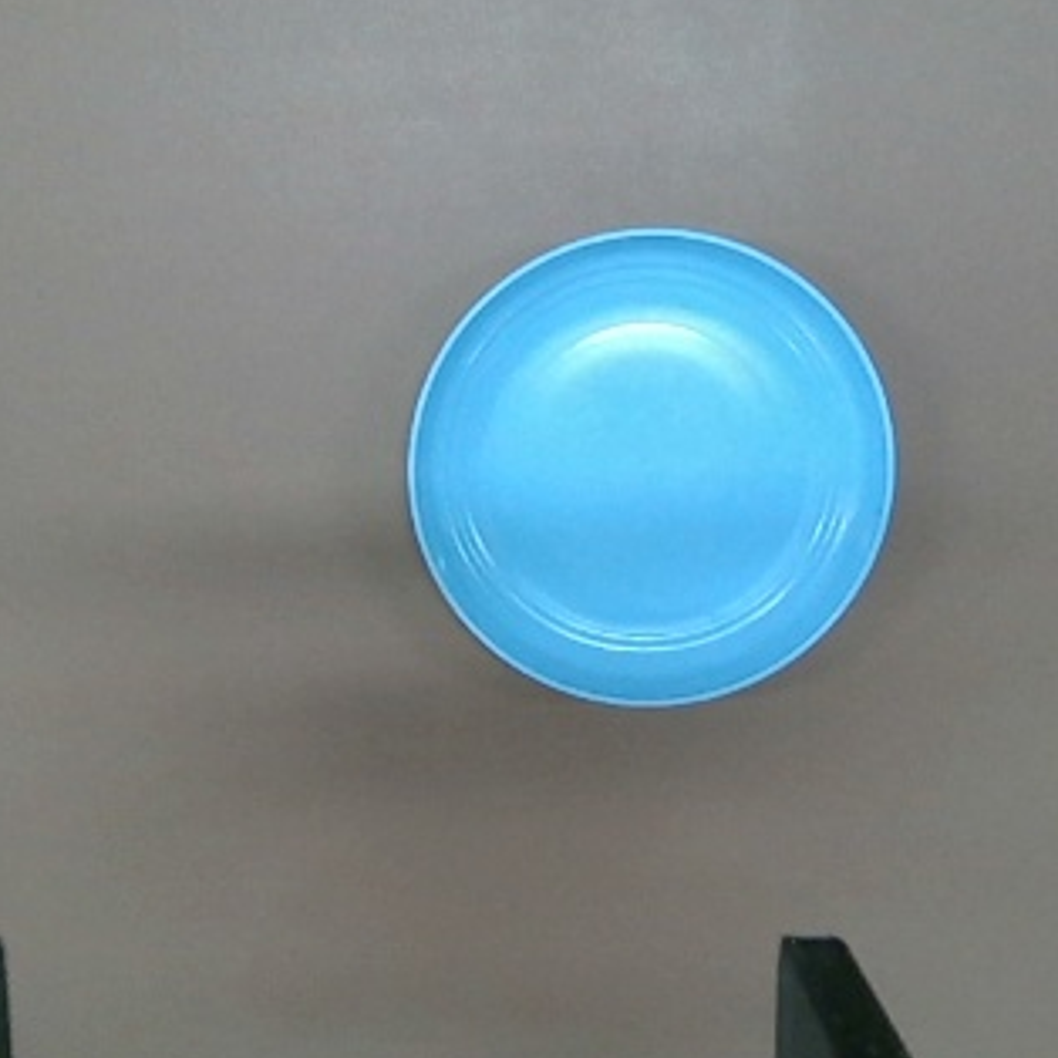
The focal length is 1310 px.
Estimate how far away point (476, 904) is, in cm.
59.4
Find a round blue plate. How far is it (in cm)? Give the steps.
Location: (651, 443)
Endpoints: (409, 466), (891, 466)
Size in pixels = 891 - 409 = 482 px
Physical size ≈ 19.6 cm
Distance from the camera = focal length * physical size / size in pixels = 1310 * 19.6 / 482 = 53.3 cm
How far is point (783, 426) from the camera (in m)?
0.545
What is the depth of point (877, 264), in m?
0.538
